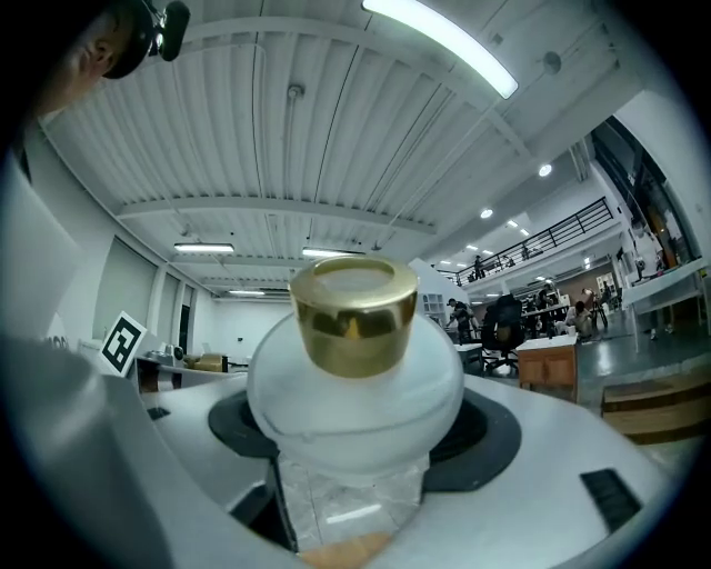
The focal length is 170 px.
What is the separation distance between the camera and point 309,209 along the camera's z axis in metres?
2.09

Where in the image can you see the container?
(357, 373)

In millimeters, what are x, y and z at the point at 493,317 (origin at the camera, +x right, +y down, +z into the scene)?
(2323, 579, 2409)

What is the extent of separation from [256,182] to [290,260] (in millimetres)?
2216

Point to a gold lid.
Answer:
(353, 313)

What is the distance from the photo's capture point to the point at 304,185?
1837mm

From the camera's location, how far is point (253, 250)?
10.417 feet

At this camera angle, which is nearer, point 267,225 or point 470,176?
point 470,176

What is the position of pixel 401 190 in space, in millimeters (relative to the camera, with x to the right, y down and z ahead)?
(562, -1260, 2040)

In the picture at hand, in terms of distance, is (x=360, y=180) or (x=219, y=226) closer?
(x=360, y=180)

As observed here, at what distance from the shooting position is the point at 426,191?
2.06 meters

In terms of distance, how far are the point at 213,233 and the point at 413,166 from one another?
3.40m

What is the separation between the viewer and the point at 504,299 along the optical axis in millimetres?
2243

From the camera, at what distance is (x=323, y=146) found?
1378mm

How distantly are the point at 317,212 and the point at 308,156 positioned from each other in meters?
0.76

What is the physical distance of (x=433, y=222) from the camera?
9.087ft

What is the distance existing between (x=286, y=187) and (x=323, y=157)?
0.65 metres

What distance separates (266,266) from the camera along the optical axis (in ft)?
11.54

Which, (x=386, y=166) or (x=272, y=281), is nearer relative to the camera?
(x=386, y=166)
